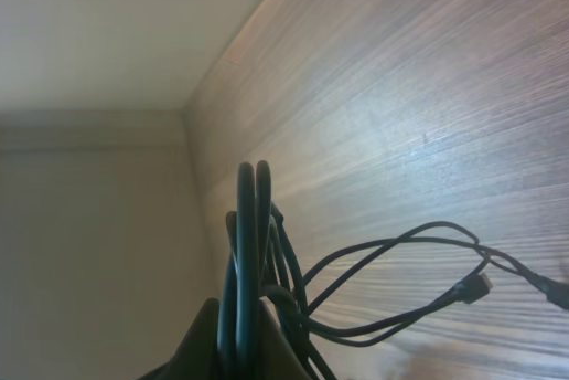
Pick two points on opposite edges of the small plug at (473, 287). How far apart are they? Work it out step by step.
Real span ≈ 4.1 cm
Edges: (458, 296), (488, 279)
Span in the image = sqrt((488 - 458)^2 + (296 - 279)^2) = 34 px
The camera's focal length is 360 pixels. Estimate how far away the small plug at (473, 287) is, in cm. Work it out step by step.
Depth = focal length * real span / span in the image = 360 * 4.1 / 34 = 43.4 cm
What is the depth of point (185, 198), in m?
1.060
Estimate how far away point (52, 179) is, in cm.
93.7
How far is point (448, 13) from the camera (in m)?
0.408
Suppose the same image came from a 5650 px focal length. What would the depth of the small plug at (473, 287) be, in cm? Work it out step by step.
Depth = focal length * real span / span in the image = 5650 * 4.1 / 34 = 681.3 cm
